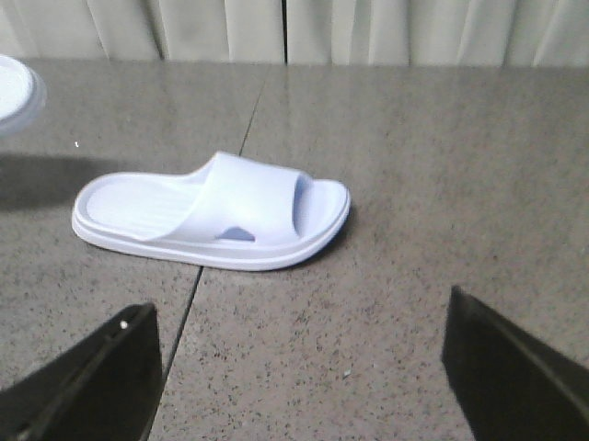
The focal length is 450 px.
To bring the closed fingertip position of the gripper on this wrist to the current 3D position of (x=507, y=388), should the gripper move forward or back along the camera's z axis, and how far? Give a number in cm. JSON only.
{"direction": "back", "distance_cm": 3.1}

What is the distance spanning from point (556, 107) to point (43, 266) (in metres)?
0.594

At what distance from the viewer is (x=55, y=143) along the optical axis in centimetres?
52.6

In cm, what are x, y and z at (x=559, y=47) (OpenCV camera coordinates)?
(38.4, -23.4, 65.6)

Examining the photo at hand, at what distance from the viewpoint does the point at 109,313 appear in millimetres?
339

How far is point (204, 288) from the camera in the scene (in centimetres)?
35.5

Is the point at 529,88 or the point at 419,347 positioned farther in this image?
the point at 529,88

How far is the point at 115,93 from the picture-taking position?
62.8 cm

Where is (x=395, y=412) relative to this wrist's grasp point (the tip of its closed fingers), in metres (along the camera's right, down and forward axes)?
(0.060, 0.091, 0.161)

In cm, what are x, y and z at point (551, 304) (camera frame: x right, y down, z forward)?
(19.1, 6.9, 33.5)

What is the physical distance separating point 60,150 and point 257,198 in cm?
28.3

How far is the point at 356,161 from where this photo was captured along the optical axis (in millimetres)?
485

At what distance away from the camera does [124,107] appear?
59.2cm

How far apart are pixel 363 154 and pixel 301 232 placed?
6.59 inches

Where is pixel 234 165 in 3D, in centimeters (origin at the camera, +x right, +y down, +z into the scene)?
(-4.9, -3.7, 38.3)

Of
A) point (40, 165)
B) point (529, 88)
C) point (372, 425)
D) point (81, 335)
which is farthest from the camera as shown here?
point (529, 88)

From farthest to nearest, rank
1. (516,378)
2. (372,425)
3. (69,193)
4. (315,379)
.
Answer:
1. (69,193)
2. (315,379)
3. (372,425)
4. (516,378)

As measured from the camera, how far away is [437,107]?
57.4 centimetres

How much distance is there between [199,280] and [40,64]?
1.825ft

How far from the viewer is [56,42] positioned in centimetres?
71.8

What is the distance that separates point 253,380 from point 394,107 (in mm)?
401

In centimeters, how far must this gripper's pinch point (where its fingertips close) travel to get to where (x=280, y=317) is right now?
22.1

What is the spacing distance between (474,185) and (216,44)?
0.452 meters

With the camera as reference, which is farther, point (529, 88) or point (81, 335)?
point (529, 88)

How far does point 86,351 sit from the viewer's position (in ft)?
0.293

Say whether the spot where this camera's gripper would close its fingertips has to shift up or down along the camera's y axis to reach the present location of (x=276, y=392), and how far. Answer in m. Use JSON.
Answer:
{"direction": "down", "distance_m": 0.084}

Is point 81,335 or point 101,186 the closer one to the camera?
point 81,335
